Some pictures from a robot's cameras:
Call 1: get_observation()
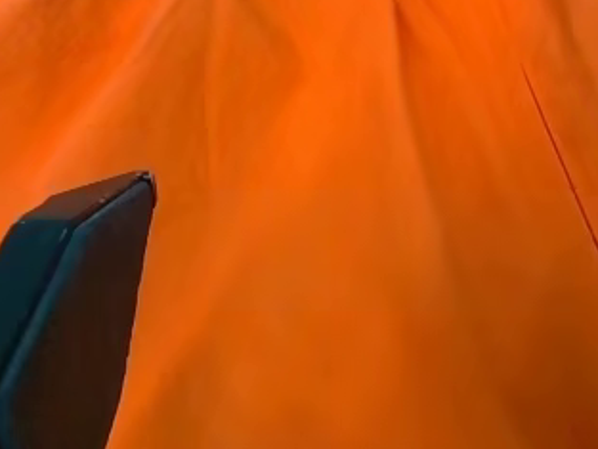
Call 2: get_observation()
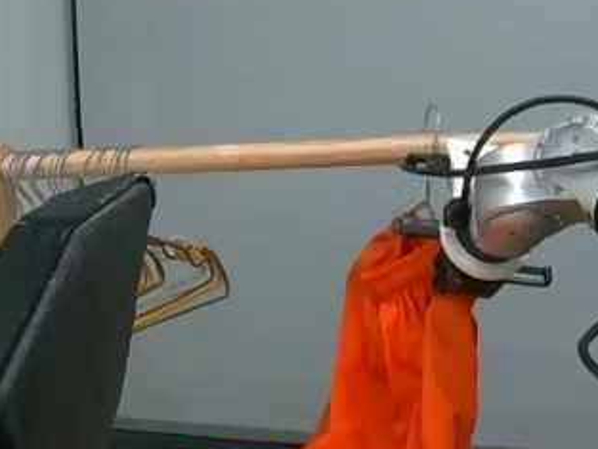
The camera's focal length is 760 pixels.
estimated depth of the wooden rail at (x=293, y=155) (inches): 27.5
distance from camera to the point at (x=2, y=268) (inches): 2.9
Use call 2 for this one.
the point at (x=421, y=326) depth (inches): 25.1
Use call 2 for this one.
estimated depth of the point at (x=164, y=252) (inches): 34.8
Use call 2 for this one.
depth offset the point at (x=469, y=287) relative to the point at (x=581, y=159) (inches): 4.5
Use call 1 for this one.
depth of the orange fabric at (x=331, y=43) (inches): 8.0
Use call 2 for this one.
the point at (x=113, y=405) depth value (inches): 3.4
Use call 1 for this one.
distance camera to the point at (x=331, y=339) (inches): 6.7
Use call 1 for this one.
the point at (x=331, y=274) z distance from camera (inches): 7.0
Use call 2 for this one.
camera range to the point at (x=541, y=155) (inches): 19.0
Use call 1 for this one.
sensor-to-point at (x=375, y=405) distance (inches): 6.4
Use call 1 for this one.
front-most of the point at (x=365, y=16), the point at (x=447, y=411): point at (x=447, y=411)
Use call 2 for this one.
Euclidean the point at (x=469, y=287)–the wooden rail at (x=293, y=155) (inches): 8.5
